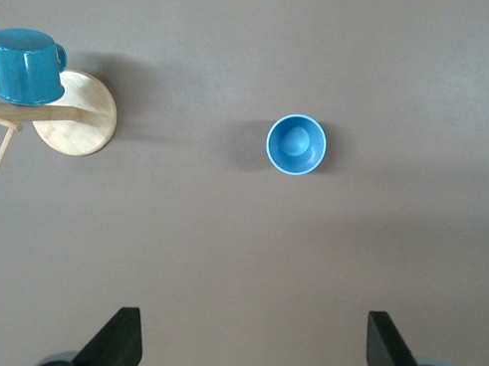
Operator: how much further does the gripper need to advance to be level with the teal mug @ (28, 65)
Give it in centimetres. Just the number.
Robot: 29.6
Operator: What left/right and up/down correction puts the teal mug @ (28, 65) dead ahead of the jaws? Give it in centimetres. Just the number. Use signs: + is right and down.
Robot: [-28.1, -17.9]
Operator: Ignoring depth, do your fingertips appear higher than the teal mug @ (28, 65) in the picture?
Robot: no
